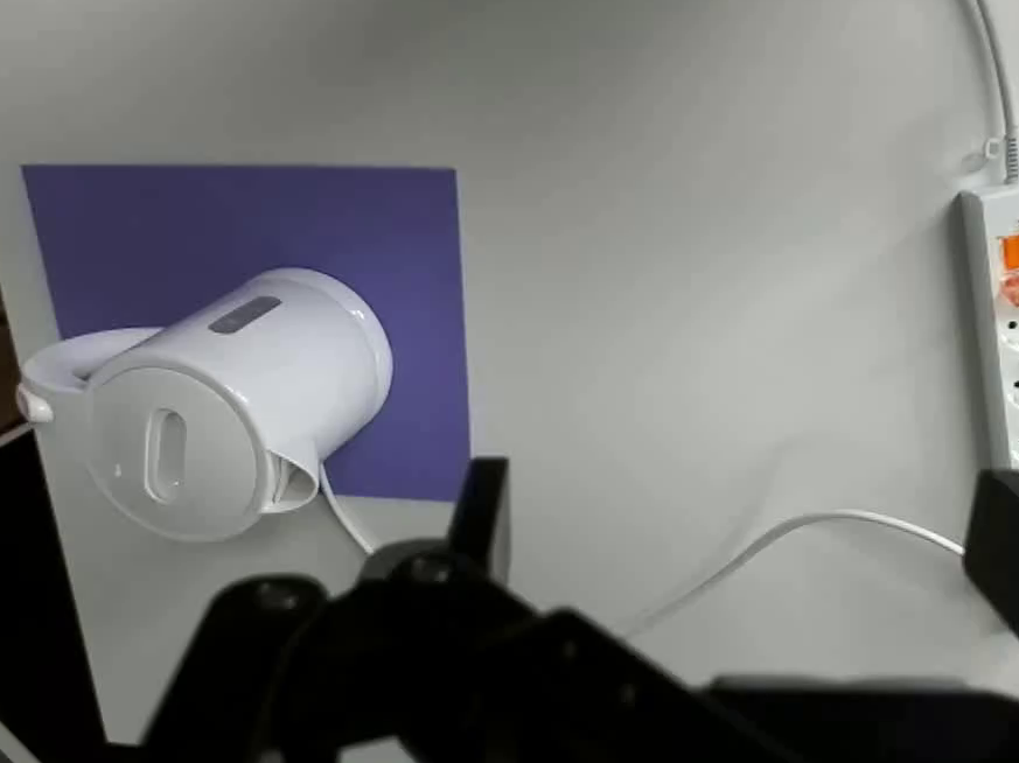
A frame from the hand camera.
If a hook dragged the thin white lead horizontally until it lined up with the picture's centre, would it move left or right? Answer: left
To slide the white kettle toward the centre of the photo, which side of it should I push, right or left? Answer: left
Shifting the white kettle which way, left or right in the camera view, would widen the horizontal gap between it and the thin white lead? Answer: left
